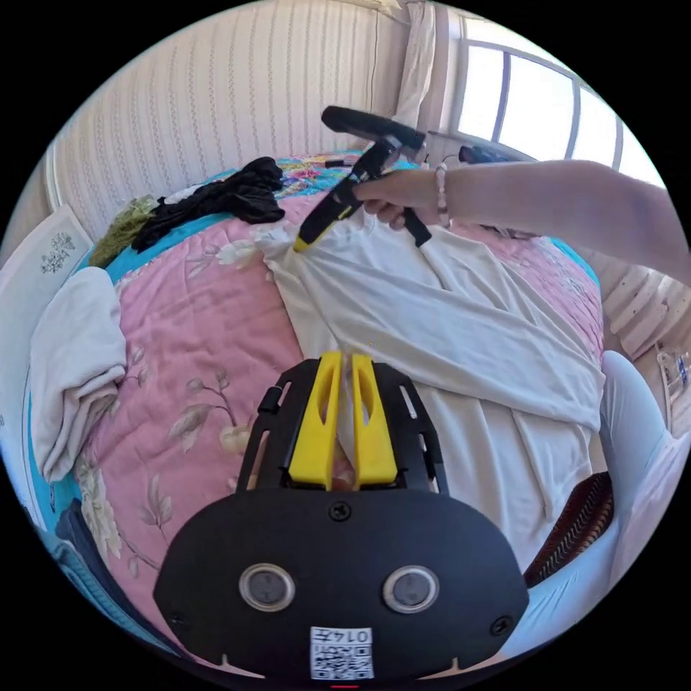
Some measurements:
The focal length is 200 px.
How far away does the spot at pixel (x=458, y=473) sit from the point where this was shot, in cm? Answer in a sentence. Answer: From the viewpoint of this photo, the spot at pixel (x=458, y=473) is 14.4 centimetres away.
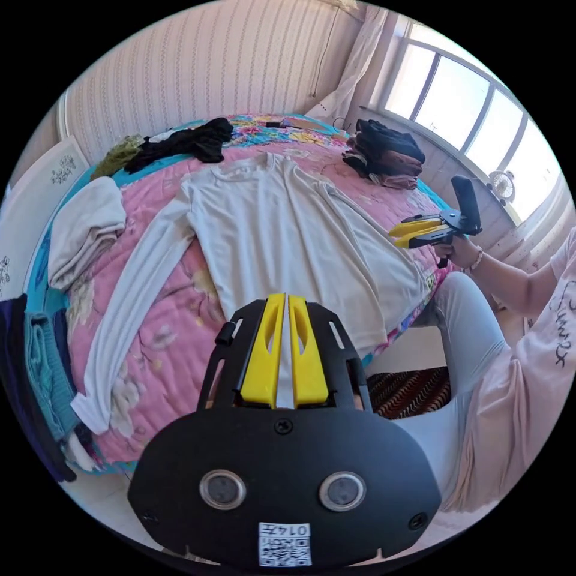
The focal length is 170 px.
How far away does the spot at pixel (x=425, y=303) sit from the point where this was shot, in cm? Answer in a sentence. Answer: From the viewpoint of this photo, the spot at pixel (x=425, y=303) is 45.4 centimetres away.
